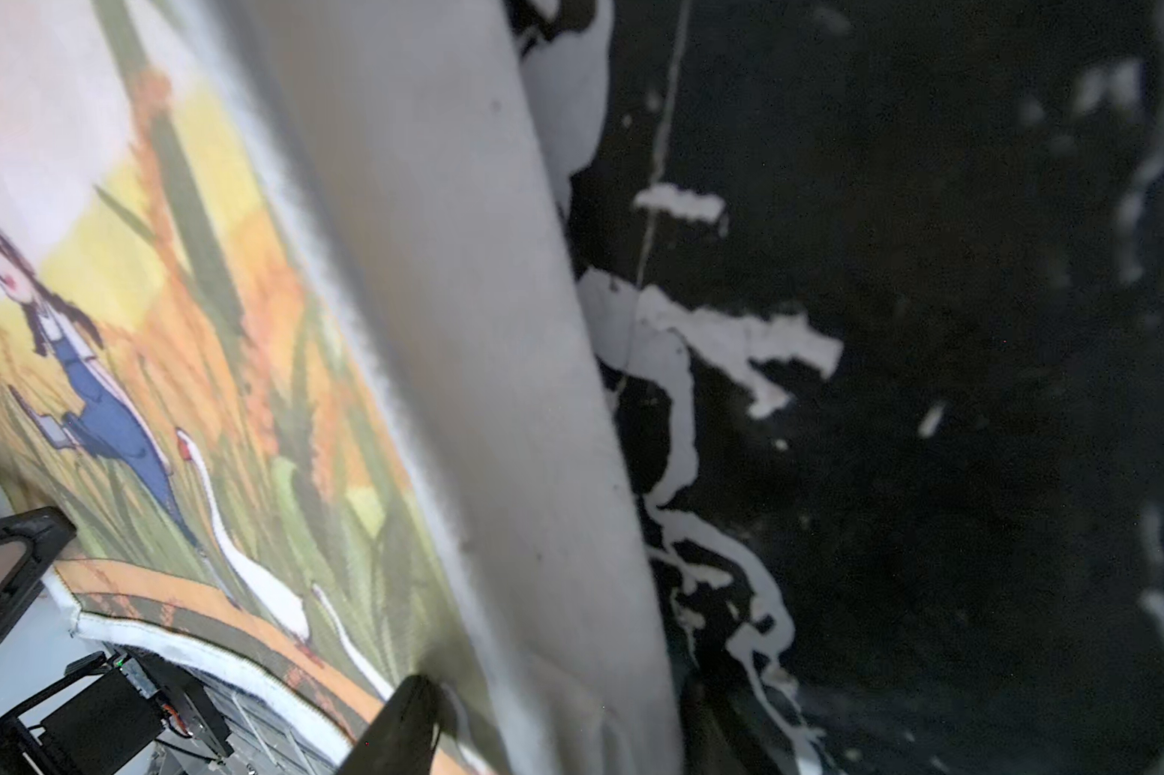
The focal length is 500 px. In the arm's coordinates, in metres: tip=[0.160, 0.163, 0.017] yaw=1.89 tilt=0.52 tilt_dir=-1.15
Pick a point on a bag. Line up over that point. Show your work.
Bag: at (172, 346)
Going straight down, the gripper lands at: (562, 699)
Gap right in the picture ≈ -0.068 m
Gap up in the picture ≈ 0.057 m
Picture right, in the arm's axes = (cos(yaw), sin(yaw)) = (cos(1.89), sin(1.89)) = (-0.314, 0.949)
Picture up, in the arm's axes = (-sin(yaw), cos(yaw)) = (-0.949, -0.314)
Move = gap right × picture right + gap up × picture up = -0.068 × (-0.314, 0.949) + 0.057 × (-0.949, -0.314) = (-0.033, -0.082) m
Target = tip + move = (0.160, 0.163) + (-0.033, -0.082) = (0.127, 0.081) m
Length of the move = √((-0.033)² + (-0.082)²) = 0.088 m
Already lined up (within 0.02 m)? 0.088 ≥ 0.02, so no
